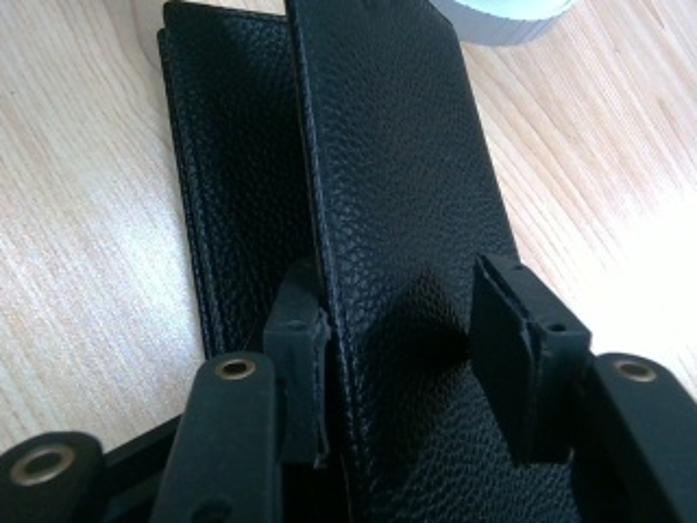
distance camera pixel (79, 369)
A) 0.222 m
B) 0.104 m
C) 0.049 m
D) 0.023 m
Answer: B
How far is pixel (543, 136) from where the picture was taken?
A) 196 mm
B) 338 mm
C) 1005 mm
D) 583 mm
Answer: A
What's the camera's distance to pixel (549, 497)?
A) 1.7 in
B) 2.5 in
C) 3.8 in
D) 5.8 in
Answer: C
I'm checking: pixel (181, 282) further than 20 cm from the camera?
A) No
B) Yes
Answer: A
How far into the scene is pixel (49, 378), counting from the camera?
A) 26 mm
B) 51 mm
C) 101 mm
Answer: C
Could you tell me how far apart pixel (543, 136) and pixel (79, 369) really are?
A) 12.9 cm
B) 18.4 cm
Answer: B
